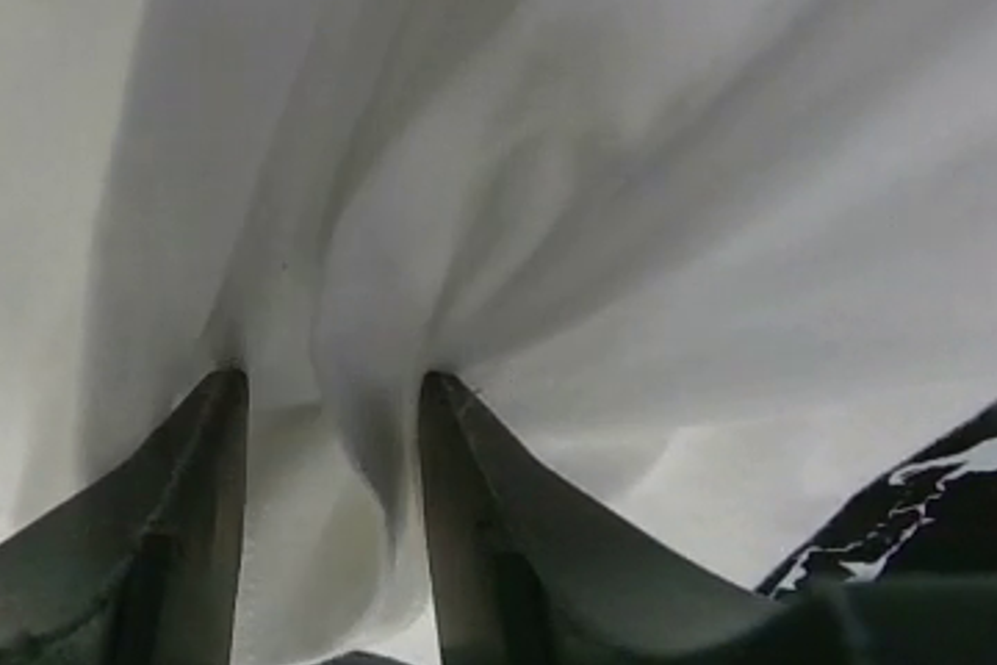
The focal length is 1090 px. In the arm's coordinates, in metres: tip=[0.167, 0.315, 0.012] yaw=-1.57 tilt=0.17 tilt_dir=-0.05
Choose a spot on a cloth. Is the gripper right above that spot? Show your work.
Cloth: at (649, 6)
Spot straight below the gripper: (330, 402)
Offset right in the picture ~ 0.034 m
Offset up in the picture ~ 0.059 m
Picture right, in the arm's axes = (cos(yaw), sin(yaw)) = (cos(-1.57), sin(-1.57)) = (0.001, -1.000)
Picture up, in the arm's axes = (-sin(yaw), cos(yaw)) = (1.000, 0.001)
Move = offset right * picture right + offset up * picture up = 0.034 * (0.001, -1.000) + 0.059 * (1.000, 0.001) = (0.059, -0.034) m
Target = tip + move = (0.167, 0.315) + (0.059, -0.034) = (0.226, 0.281) m
Distance to move = sqrt(0.059**2 + (-0.034)**2) = 0.068 m
Lined up (within 0.02 m)? 0.068 >= 0.02, so no
